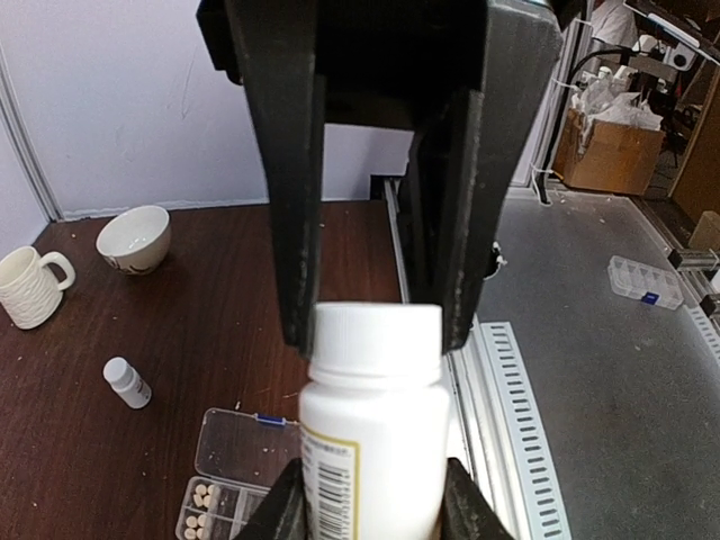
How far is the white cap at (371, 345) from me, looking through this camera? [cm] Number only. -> 6.8
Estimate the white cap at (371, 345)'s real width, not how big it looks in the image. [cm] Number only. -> 1.5
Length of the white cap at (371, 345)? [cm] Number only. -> 2.5
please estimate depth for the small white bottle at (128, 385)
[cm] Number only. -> 32.1
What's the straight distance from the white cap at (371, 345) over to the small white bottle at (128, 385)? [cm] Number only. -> 36.5
